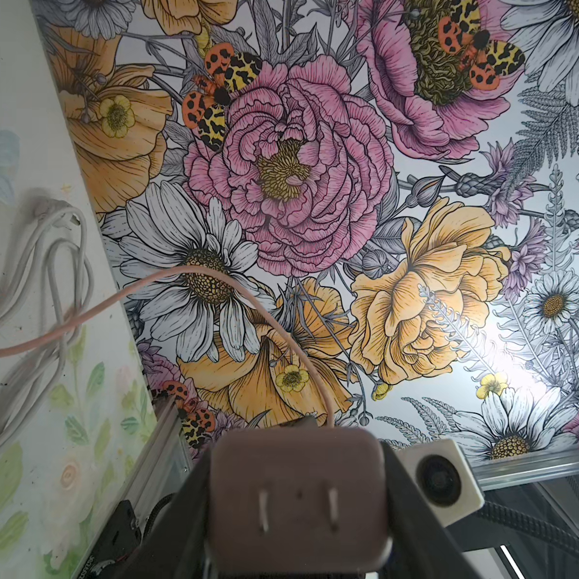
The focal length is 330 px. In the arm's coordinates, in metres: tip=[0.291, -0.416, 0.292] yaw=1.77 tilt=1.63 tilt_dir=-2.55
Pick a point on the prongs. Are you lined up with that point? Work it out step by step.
Prongs: pixel (333, 509)
Spot straight below the gripper: left of the image
Offset right in the image ≈ -0.002 m
Offset up in the image ≈ -0.022 m
Image right, in the arm's axes = (cos(yaw), sin(yaw)) = (cos(1.77), sin(1.77)) = (-0.198, 0.980)
Image up, in the arm's axes = (-sin(yaw), cos(yaw)) = (-0.980, -0.198)
Move = offset right × image right + offset up × image up = -0.002 × (-0.198, 0.980) + (-0.022) × (-0.980, -0.198) = (0.022, 0.002) m
Target = tip + move = (0.291, -0.416) + (0.022, 0.002) = (0.313, -0.414) m
Distance to move = √(0.022² + 0.002²) = 0.022 m
Lined up (within 0.02 m)? 0.022 ≥ 0.02, so no
